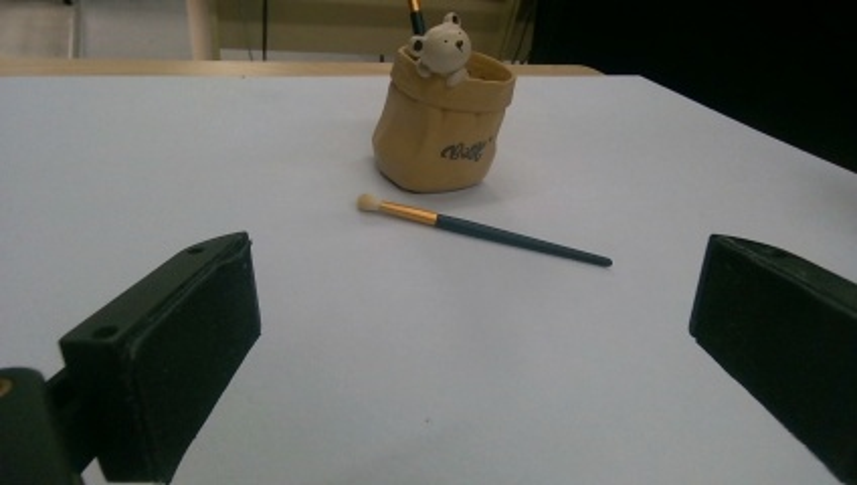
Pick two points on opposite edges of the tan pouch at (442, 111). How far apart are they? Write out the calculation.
True size ≈ 9.6 cm
Endpoints: (418, 192), (466, 35)
Apparent size = sqrt((466 - 418)^2 + (192 - 35)^2) = 164 px
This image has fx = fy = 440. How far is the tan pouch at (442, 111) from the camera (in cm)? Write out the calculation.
Depth = focal length * true size / apparent size = 440 * 9.6 / 164 = 25.8 cm
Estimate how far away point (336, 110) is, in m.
0.370
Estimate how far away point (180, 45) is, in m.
2.321
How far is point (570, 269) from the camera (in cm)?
25.7
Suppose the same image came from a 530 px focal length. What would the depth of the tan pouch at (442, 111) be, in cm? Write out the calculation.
Depth = focal length * true size / apparent size = 530 * 9.6 / 164 = 31.0 cm
